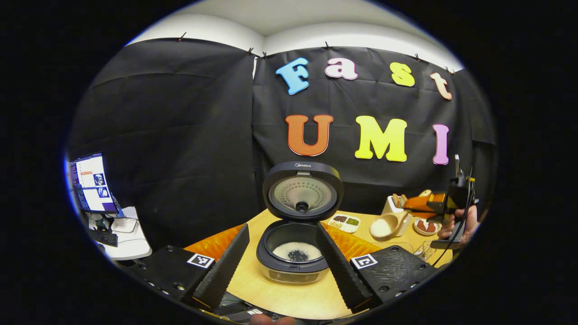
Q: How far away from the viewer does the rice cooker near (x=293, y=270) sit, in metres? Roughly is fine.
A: around 0.24 meters
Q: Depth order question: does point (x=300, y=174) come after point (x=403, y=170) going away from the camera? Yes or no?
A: no
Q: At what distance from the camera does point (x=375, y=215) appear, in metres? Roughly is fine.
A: around 0.64 meters
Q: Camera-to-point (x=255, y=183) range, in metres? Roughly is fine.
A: around 1.11 meters
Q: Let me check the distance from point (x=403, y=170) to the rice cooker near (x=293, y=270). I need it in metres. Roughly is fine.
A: around 0.85 meters
